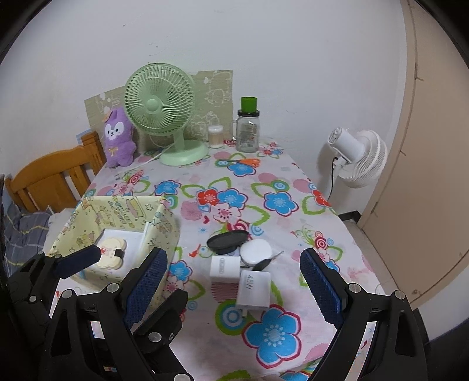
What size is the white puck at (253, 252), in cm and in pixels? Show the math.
Real size: about 5.3 cm
Edges: (241, 258), (270, 245)
Size in pixels = sqrt((270 - 241)^2 + (258 - 245)^2) = 32 px
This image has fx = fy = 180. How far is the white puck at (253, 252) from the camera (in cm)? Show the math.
Distance = focal length * real size / size in pixels = 180 * 5.3 / 32 = 29.8 cm
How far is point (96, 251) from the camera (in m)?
0.136
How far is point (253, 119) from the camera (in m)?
0.525
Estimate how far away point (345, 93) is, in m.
0.609
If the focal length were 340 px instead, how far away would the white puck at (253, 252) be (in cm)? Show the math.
Distance = focal length * real size / size in pixels = 340 * 5.3 / 32 = 56.3 cm
